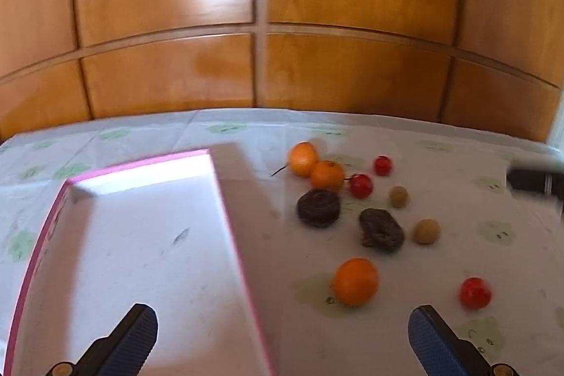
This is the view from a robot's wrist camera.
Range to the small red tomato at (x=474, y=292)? 212 millimeters
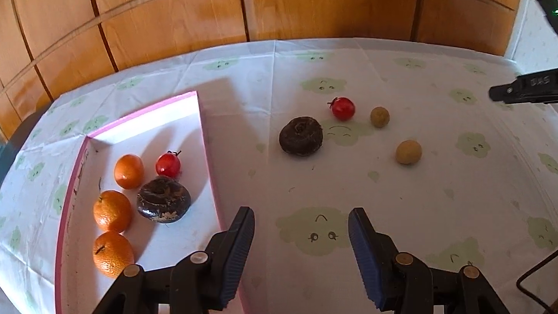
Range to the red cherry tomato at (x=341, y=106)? 267 millimeters
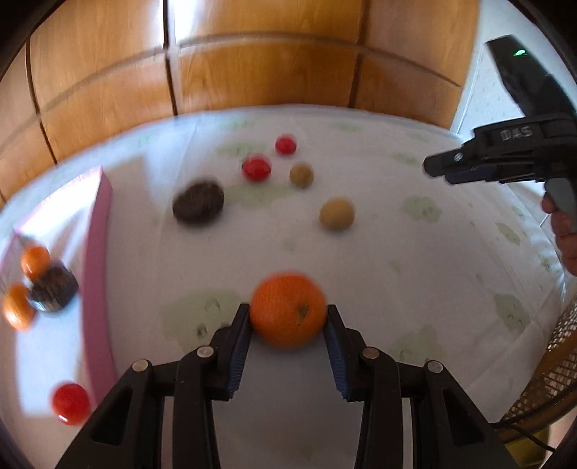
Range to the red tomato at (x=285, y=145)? 234 millimeters
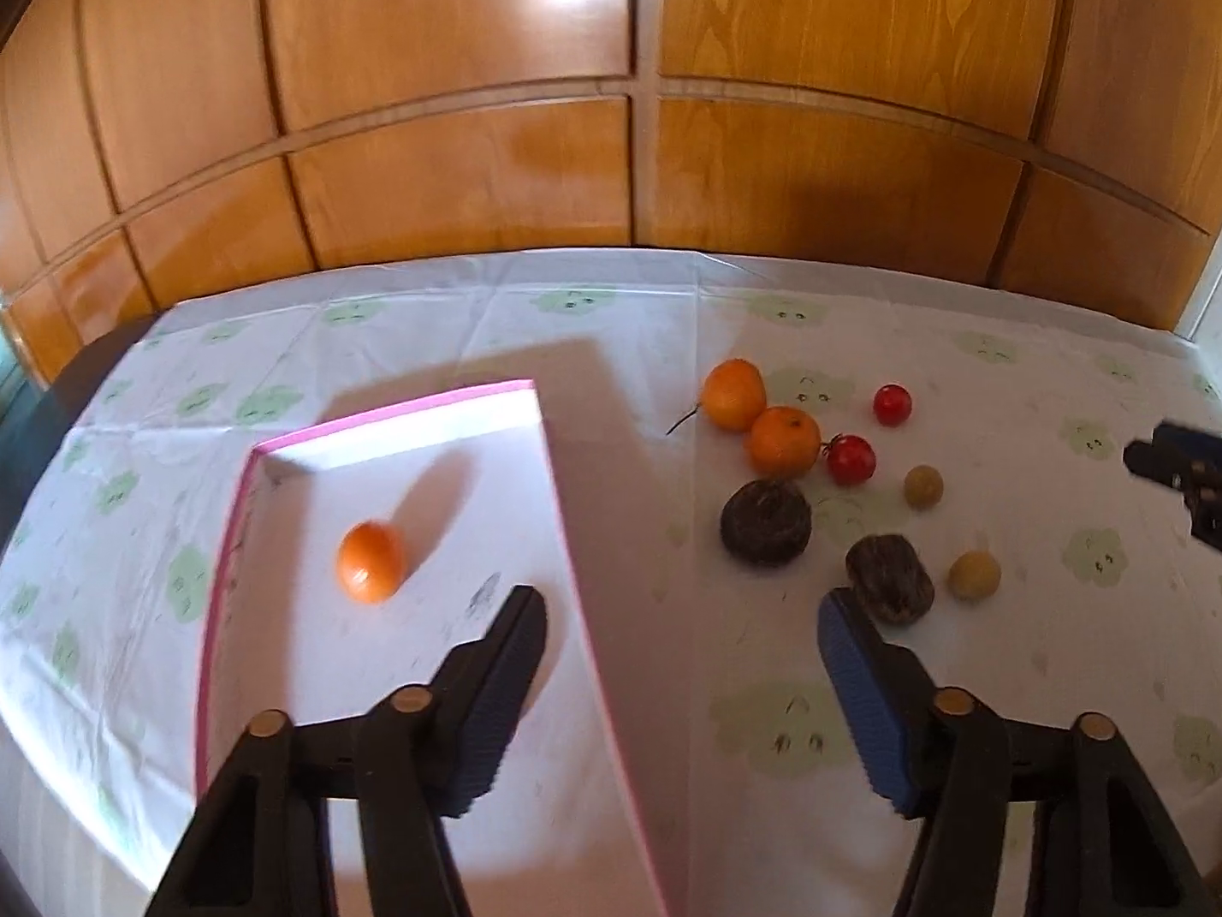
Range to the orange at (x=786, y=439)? 265 millimeters
